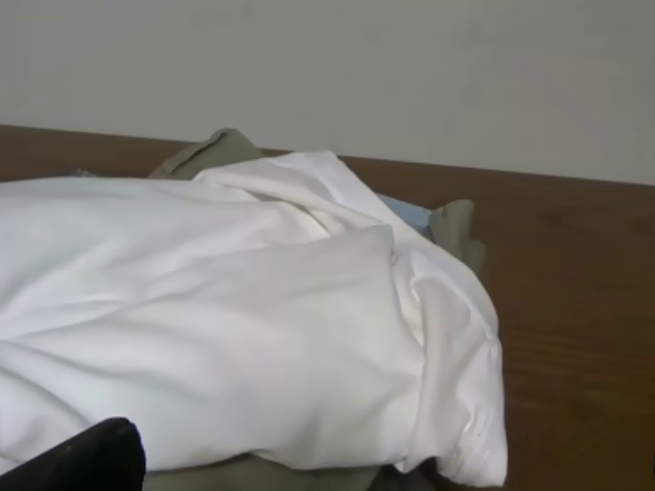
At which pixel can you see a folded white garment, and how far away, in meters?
[180,336], 0.213 meters

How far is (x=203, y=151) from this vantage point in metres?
0.357

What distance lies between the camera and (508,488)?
27.1 centimetres

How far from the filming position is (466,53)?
547mm

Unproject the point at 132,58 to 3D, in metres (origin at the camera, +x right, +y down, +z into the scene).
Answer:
(-0.196, -0.192, 0.596)

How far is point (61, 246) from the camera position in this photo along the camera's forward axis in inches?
9.81

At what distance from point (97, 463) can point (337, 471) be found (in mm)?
132

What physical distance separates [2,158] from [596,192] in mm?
608

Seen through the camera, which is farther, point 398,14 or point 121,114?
point 121,114

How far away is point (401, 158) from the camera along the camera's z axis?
2.015ft

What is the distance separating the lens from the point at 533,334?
37.3 centimetres

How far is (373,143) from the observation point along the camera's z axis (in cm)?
60.9

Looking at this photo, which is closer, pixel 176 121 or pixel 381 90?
pixel 381 90

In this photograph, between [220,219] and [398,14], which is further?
[398,14]

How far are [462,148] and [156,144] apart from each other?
33.4cm

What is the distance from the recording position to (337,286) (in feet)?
0.762

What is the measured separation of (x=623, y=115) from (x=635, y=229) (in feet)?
0.444

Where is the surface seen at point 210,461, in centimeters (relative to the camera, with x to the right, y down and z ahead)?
(-3.8, 7.1, 18.7)
